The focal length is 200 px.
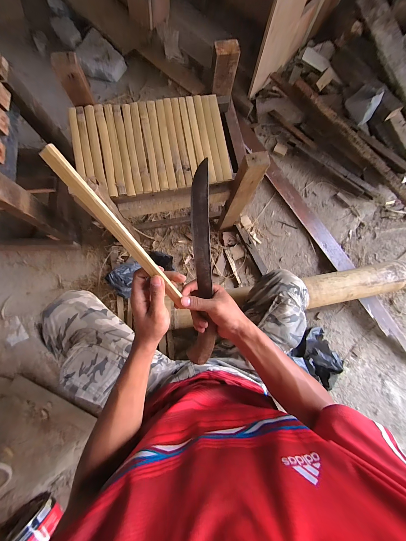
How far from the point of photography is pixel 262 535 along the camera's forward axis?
0.547ft

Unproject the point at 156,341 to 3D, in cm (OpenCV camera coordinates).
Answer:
(-7.8, 11.9, 33.4)

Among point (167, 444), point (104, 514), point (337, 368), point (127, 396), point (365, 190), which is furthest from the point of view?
point (365, 190)

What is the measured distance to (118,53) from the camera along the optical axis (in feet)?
3.105

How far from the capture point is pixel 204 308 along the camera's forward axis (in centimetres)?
33.6

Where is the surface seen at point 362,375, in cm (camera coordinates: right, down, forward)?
(69.1, 45.4, 87.0)

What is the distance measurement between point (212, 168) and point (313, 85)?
34.11 inches

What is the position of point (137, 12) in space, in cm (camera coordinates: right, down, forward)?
(-29.9, -118.7, 92.4)

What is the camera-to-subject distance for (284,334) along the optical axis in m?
0.531

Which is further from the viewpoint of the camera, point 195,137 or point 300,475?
point 195,137

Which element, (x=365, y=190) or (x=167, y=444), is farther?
(x=365, y=190)

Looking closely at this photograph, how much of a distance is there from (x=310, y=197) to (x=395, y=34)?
2.426ft

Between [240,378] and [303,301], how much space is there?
285 mm

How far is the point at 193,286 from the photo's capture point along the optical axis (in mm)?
365

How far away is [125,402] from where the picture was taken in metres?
0.329

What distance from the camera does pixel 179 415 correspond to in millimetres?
354

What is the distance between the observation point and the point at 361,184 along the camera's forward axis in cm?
87.5

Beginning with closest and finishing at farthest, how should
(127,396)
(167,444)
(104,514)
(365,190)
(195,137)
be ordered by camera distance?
(104,514) → (167,444) → (127,396) → (195,137) → (365,190)

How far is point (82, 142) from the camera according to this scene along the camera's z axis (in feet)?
1.805

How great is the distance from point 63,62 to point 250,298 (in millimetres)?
772

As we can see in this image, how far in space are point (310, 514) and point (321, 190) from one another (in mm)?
1056

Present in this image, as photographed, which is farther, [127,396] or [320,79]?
[320,79]

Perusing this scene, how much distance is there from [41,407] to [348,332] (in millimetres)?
1243
